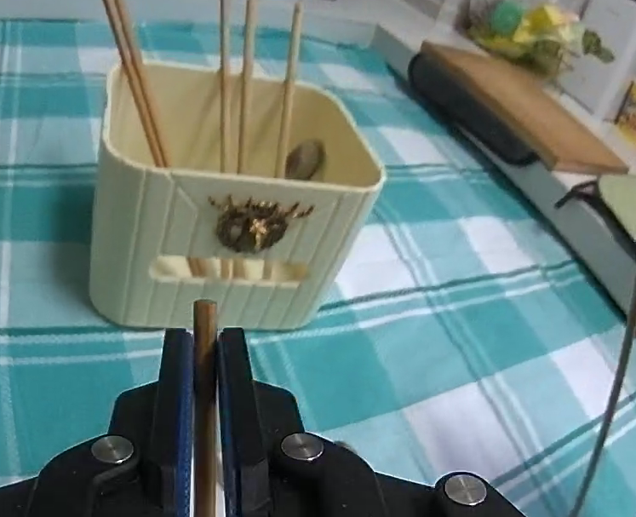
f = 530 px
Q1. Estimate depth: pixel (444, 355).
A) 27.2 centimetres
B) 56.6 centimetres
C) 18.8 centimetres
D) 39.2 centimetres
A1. D) 39.2 centimetres

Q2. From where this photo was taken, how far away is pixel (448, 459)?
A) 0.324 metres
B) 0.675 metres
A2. A) 0.324 metres

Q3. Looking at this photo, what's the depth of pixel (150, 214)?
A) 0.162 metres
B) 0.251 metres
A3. B) 0.251 metres

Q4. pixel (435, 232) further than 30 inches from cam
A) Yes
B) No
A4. B) No

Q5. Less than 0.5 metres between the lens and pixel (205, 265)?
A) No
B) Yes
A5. B) Yes

